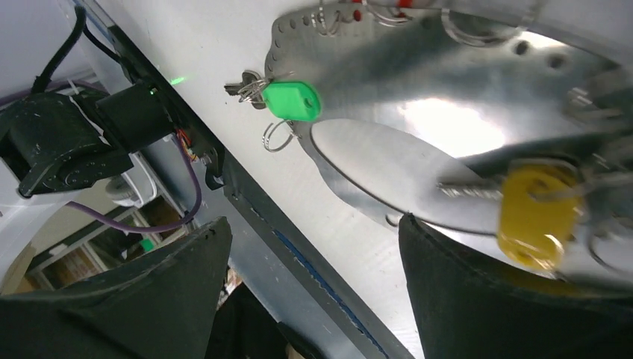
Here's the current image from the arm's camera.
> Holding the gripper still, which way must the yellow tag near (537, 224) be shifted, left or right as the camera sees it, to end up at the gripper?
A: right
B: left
B
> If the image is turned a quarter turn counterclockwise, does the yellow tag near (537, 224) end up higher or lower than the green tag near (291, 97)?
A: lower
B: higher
B
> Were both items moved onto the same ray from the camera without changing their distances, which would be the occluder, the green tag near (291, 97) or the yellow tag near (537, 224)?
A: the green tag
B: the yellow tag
B
